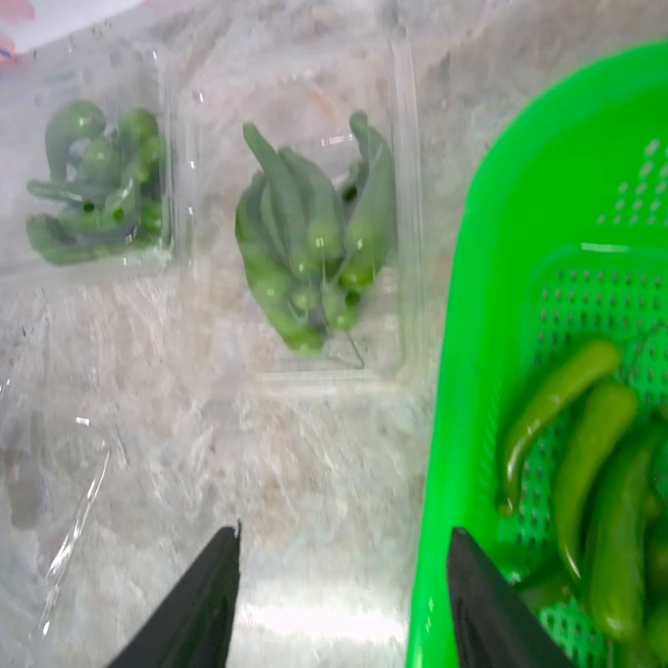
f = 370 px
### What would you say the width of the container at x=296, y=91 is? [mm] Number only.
168

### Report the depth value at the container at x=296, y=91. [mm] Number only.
271

